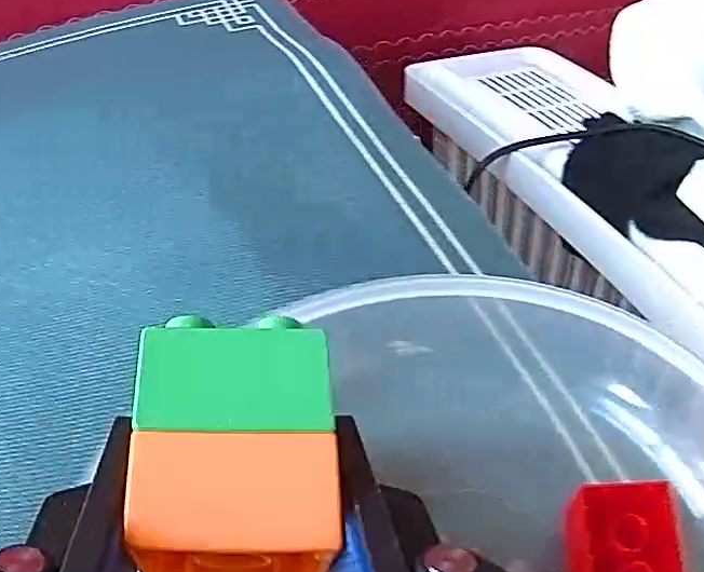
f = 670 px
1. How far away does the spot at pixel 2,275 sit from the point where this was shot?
Roughly 11.5 inches.
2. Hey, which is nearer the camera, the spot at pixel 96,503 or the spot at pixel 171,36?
Pretty sure it's the spot at pixel 96,503.
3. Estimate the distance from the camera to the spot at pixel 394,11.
Estimated at 29.9 inches.
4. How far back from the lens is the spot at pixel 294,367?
4.1 inches.
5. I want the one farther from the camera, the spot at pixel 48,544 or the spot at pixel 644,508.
The spot at pixel 644,508, by depth.
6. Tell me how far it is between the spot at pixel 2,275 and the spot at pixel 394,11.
It comes to 24.1 inches.
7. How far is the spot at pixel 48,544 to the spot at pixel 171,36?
Roughly 20.2 inches.
